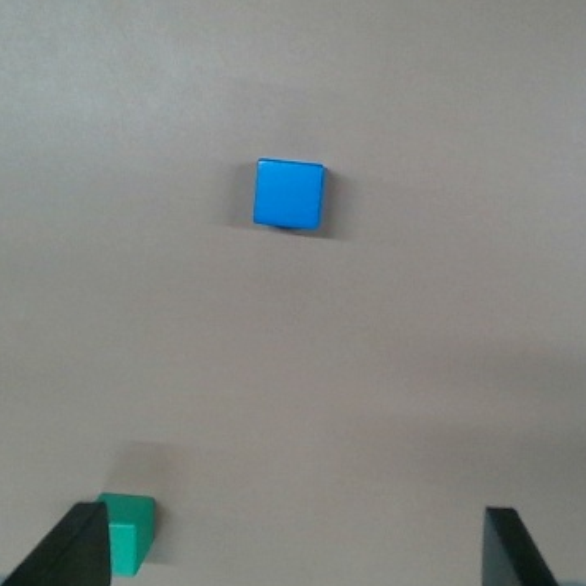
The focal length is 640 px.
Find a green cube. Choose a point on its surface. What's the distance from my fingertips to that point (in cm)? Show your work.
Where the fingertips would meet: pixel (302, 522), depth ≈ 16.4 cm
Green cube: pixel (125, 534), depth ≈ 53.6 cm
Forward = object depth - fingertip depth = 53.6 - 16.4 = 37.2 cm
Right of the fingertips ≈ -17.4 cm
Down from the fingertips ≈ 14.6 cm
Total distance = √(forward² + right² + down²) = √(37.2² + (-17.4)² + 14.6²) = 43.6 cm
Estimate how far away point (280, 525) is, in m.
0.585
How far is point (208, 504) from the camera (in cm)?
58.2
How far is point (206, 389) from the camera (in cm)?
56.2
